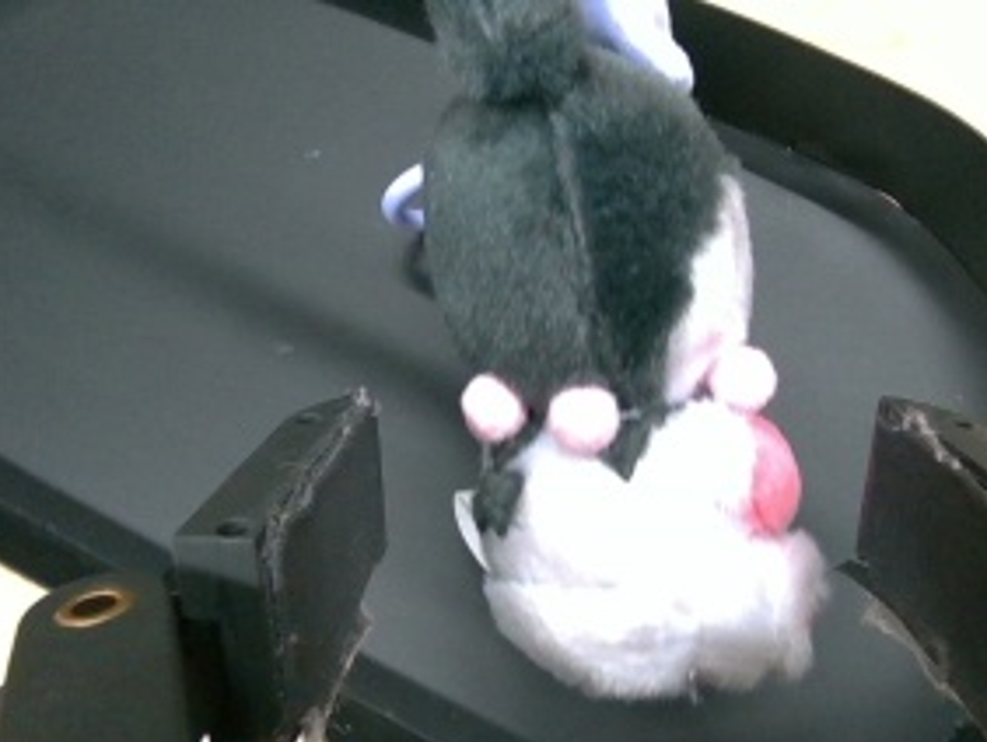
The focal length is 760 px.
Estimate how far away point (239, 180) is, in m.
0.18
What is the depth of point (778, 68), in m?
0.17
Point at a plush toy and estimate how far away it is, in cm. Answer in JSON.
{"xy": [656, 575], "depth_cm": 10.6}
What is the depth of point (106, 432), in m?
0.16
